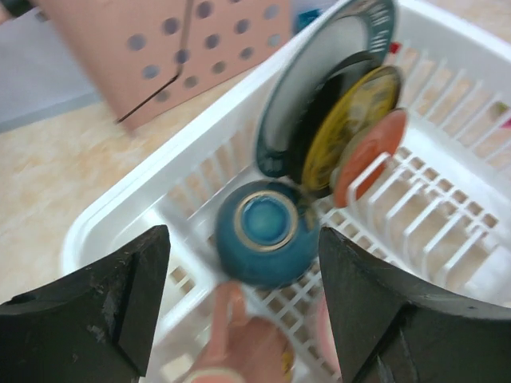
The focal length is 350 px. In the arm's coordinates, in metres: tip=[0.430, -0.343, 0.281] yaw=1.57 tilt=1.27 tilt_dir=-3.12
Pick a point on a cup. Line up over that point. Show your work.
Cup: at (246, 355)
Spot straight below the gripper: (257, 297)
Error right in the image ~ -0.006 m
Error up in the image ~ -0.053 m
Image right, in the arm's axes = (cos(yaw), sin(yaw)) = (cos(1.57), sin(1.57)) = (0.001, 1.000)
Image up, in the arm's axes = (-sin(yaw), cos(yaw)) = (-1.000, 0.001)
Move = error right * image right + error up * image up = -0.006 * (0.001, 1.000) + (-0.053) * (-1.000, 0.001) = (0.053, -0.006) m
New position = tip + move = (0.430, -0.343) + (0.053, -0.006) = (0.483, -0.349) m
Length of the move = sqrt(0.053**2 + (-0.006)**2) = 0.053 m
Lined up before moving (within 0.02 m)? 0.053 >= 0.02, so no
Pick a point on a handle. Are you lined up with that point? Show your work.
Handle: at (229, 293)
Spot straight below the gripper: (257, 297)
Error right in the image ~ -0.021 m
Error up in the image ~ -0.005 m
Image right, in the arm's axes = (cos(yaw), sin(yaw)) = (cos(1.57), sin(1.57)) = (0.001, 1.000)
Image up, in the arm's axes = (-sin(yaw), cos(yaw)) = (-1.000, 0.001)
Move = error right * image right + error up * image up = -0.021 * (0.001, 1.000) + (-0.005) * (-1.000, 0.001) = (0.005, -0.021) m
New position = tip + move = (0.430, -0.343) + (0.005, -0.021) = (0.435, -0.364) m
Length of the move = sqrt(0.005**2 + (-0.021)**2) = 0.022 m
Lined up (within 0.02 m)? 0.022 >= 0.02, so no
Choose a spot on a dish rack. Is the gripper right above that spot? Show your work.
Dish rack: at (490, 171)
Spot straight below the gripper: (257, 297)
Error right in the image ~ 0.267 m
Error up in the image ~ 0.133 m
Image right, in the arm's axes = (cos(yaw), sin(yaw)) = (cos(1.57), sin(1.57)) = (0.001, 1.000)
Image up, in the arm's axes = (-sin(yaw), cos(yaw)) = (-1.000, 0.001)
Move = error right * image right + error up * image up = 0.267 * (0.001, 1.000) + 0.133 * (-1.000, 0.001) = (-0.133, 0.267) m
New position = tip + move = (0.430, -0.343) + (-0.133, 0.267) = (0.297, -0.076) m
Length of the move = sqrt((-0.133)**2 + 0.267**2) = 0.298 m
Lined up (within 0.02 m)? 0.298 >= 0.02, so no
